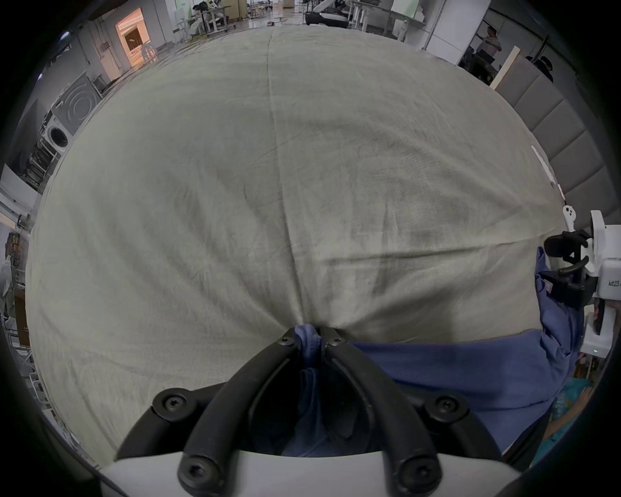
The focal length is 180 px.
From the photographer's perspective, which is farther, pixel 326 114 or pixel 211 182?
pixel 326 114

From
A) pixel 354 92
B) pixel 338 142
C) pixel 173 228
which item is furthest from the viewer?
pixel 354 92

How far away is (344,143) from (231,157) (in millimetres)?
81

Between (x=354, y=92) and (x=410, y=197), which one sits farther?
(x=354, y=92)

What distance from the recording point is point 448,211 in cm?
11.1

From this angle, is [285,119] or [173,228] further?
[285,119]

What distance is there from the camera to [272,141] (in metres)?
0.114

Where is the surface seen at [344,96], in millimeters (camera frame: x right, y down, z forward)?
(33, -150, 138)

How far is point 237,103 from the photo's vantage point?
12.7cm

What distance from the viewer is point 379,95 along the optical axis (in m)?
0.145

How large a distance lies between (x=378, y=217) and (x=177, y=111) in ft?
0.747

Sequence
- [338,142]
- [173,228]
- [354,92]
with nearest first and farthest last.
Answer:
1. [173,228]
2. [338,142]
3. [354,92]

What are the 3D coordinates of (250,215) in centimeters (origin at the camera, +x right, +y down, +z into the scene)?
(-3.4, -2.0, 10.1)

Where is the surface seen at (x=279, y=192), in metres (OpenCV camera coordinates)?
(-0.019, -0.034, 0.106)

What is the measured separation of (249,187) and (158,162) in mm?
97

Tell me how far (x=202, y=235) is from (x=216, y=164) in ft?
0.169

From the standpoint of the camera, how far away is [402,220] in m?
0.109

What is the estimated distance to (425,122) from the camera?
139 mm

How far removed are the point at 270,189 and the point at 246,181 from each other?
17 mm

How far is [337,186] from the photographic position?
0.362 feet

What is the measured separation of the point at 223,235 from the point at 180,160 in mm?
79

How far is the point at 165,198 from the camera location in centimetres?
9.9

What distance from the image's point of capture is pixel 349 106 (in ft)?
0.434
